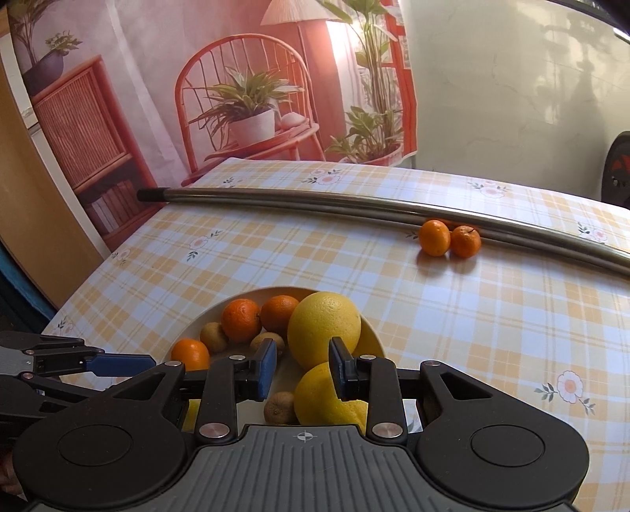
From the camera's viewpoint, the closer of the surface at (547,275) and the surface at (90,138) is the surface at (547,275).
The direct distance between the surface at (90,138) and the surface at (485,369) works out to 85.2 centimeters.
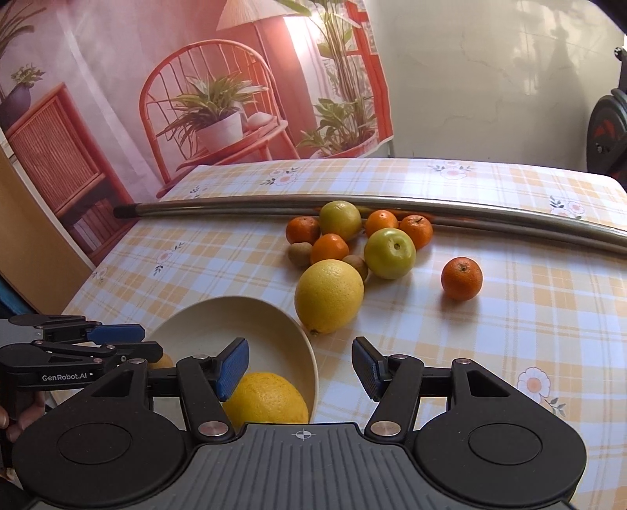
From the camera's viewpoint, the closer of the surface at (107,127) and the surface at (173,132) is the surface at (107,127).
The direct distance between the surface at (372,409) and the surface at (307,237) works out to 19.1 centimeters.
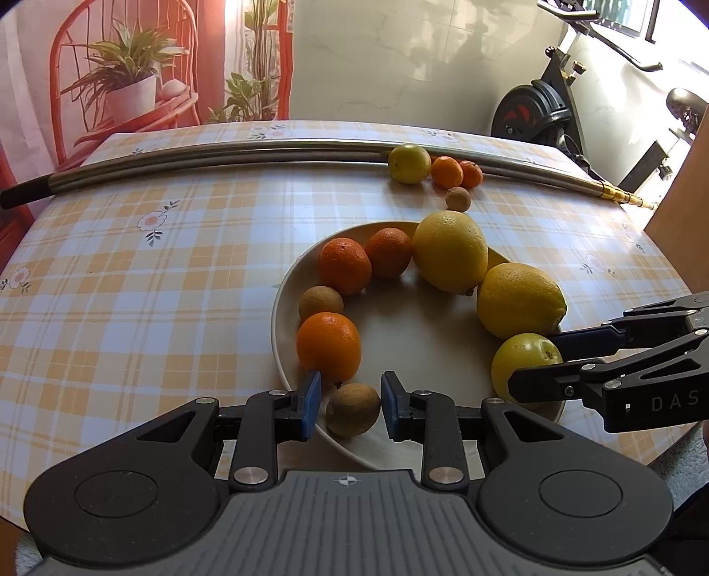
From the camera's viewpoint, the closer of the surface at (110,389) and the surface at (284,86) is the surface at (110,389).
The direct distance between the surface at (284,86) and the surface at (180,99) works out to 51.5 centimeters.
